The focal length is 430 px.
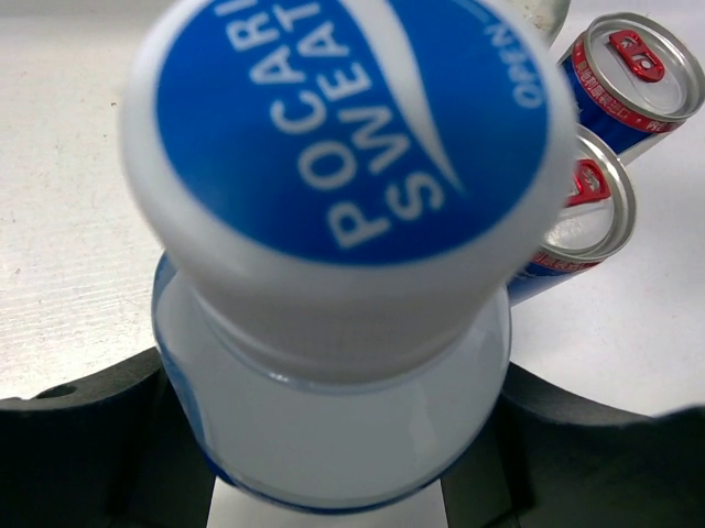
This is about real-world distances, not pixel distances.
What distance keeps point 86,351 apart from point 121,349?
0.051 ft

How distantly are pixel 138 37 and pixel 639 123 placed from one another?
289mm

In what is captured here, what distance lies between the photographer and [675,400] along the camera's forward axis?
0.267 m

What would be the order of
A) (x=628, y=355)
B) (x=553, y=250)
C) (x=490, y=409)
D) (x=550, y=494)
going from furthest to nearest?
(x=628, y=355) → (x=553, y=250) → (x=490, y=409) → (x=550, y=494)

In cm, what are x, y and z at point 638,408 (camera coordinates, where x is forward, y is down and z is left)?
(25.9, 8.6, -17.5)

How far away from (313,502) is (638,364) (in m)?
0.272

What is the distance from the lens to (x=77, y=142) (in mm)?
242

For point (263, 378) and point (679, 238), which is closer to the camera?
point (263, 378)

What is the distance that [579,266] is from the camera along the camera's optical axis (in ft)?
0.422

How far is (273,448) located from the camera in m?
0.075

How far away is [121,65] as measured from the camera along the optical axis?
0.877 ft

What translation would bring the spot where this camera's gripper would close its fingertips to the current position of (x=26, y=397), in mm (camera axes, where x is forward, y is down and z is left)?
(43, 41, 140)

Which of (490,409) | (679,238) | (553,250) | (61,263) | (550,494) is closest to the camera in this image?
(550,494)

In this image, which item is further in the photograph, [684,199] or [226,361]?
[684,199]

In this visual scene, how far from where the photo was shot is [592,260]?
0.414ft

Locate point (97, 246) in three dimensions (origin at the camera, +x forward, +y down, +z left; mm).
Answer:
(224, -10, 133)

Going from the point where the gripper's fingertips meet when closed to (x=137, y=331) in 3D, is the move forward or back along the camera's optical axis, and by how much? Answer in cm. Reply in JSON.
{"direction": "forward", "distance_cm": 6.3}

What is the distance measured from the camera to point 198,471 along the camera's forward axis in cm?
10.7

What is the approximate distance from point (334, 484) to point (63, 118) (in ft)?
0.874

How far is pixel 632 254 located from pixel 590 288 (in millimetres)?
51

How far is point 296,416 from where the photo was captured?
0.243 ft

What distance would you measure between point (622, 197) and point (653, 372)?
193mm

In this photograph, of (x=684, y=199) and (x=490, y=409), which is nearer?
(x=490, y=409)

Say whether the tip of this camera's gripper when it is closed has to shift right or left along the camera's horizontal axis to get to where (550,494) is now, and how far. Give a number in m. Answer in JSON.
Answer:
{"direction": "right", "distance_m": 0.034}

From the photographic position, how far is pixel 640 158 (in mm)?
344

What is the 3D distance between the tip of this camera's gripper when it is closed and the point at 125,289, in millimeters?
130

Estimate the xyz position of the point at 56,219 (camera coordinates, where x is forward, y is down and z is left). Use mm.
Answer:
(224, -25, 155)
